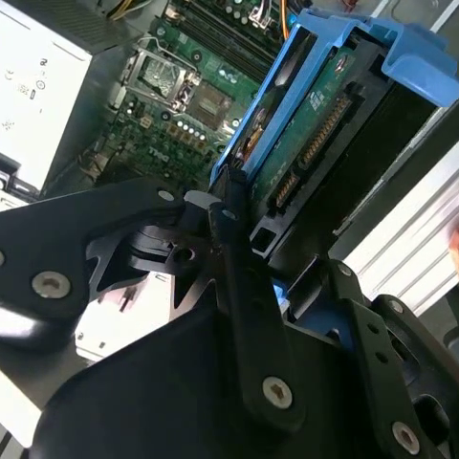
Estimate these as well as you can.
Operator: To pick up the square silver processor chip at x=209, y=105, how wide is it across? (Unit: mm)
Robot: The square silver processor chip at x=209, y=105 is approximately 41 millimeters in width.
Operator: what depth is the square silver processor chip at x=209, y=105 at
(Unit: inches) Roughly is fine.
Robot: From the viewpoint of this photo, the square silver processor chip at x=209, y=105 is 17 inches away.
